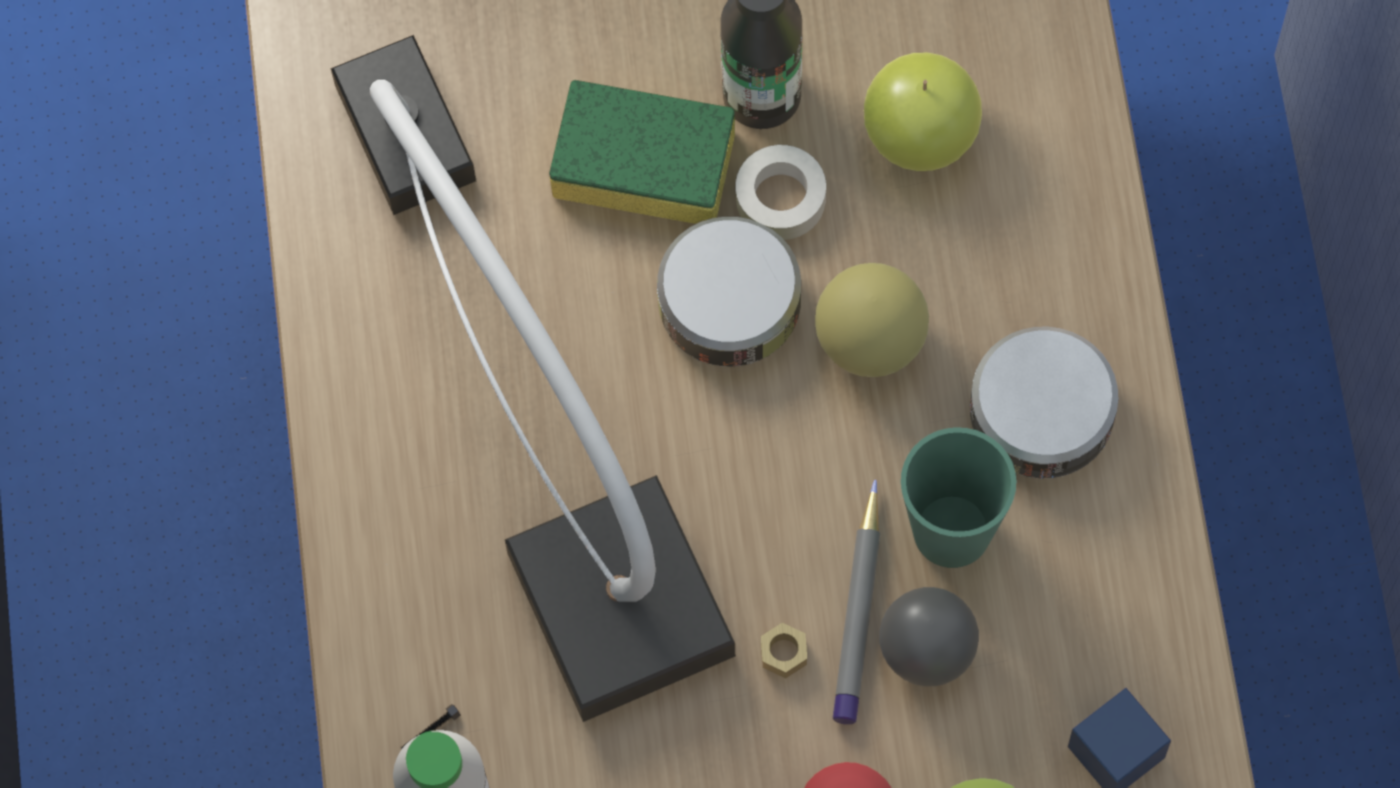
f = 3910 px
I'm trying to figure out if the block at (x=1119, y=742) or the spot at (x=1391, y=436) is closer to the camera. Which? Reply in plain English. Between the block at (x=1119, y=742) and the spot at (x=1391, y=436), the lens is nearest to the block at (x=1119, y=742).
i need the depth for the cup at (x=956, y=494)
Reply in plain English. The depth of the cup at (x=956, y=494) is 7.5ft.
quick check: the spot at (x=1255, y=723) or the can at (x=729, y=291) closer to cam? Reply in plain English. Checking the spot at (x=1255, y=723) against the can at (x=729, y=291), the one with less depth is the can at (x=729, y=291).
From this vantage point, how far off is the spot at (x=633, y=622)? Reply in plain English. The distance from the camera to the spot at (x=633, y=622) is 7.3ft.
